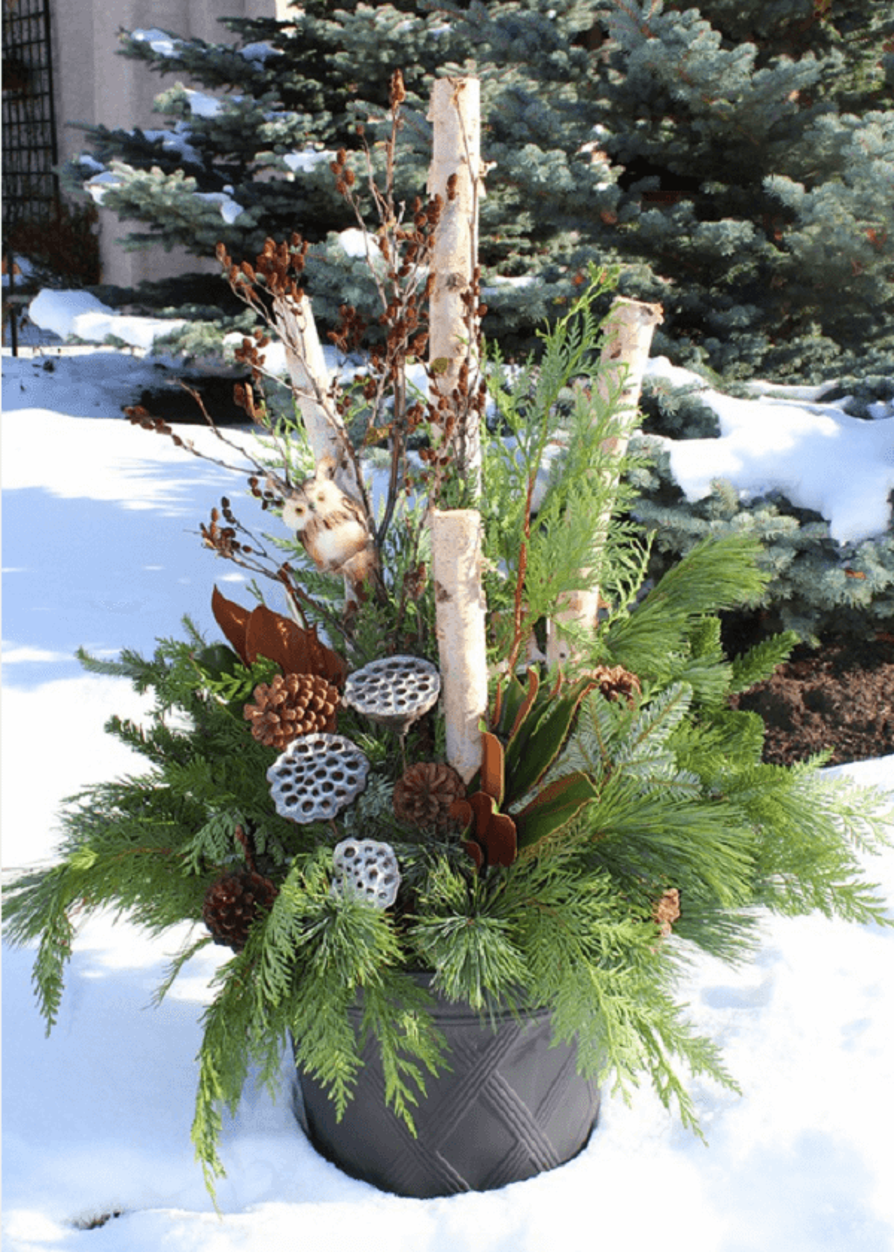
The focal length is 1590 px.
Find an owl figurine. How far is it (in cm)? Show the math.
Position in the image: (331, 525)
Opposite edges: (306, 479), (361, 582)
Apparent size = √((361 − 306)² + (582 − 479)²) = 117 px
True size ≈ 12.6 cm
Distance = focal length × true size / apparent size = 1590 × 12.6 / 117 = 171.2 cm
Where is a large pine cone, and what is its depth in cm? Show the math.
Position in the image: (292, 708)
Opposite edges: (246, 720), (337, 692)
Apparent size = √((337 − 246)² + (720 − 692)²) = 95 px
True size ≈ 10.2 cm
Distance = focal length × true size / apparent size = 1590 × 10.2 / 95 = 170.7 cm
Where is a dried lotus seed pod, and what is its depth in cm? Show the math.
Position in the image: (316, 777)
Opposite edges: (273, 799), (362, 753)
Apparent size = √((362 − 273)² + (799 − 753)²) = 100 px
True size ≈ 10.6 cm
Distance = focal length × true size / apparent size = 1590 × 10.6 / 100 = 168.5 cm
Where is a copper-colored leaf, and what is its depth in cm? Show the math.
Position in the image: (276, 640)
Opposite edges: (212, 608), (346, 674)
Apparent size = √((346 − 212)² + (674 − 608)²) = 149 px
True size ≈ 16.8 cm
Distance = focal length × true size / apparent size = 1590 × 16.8 / 149 = 179.3 cm
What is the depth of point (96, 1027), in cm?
203.9
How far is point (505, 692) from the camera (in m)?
1.808
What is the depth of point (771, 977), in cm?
217.5
